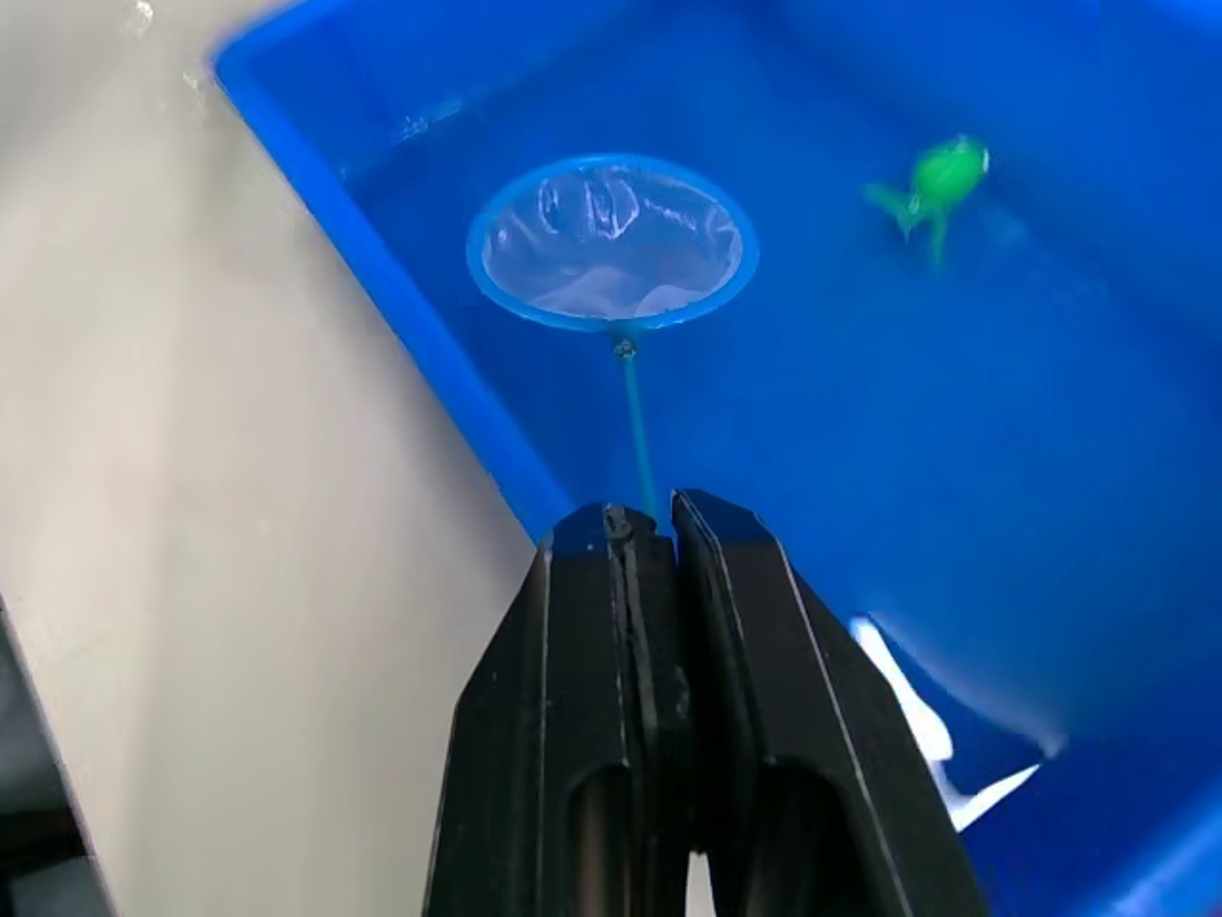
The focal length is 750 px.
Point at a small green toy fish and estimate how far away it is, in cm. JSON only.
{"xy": [951, 167], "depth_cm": 21.1}
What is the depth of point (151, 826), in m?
0.212
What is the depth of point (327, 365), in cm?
26.9
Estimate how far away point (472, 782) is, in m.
0.057
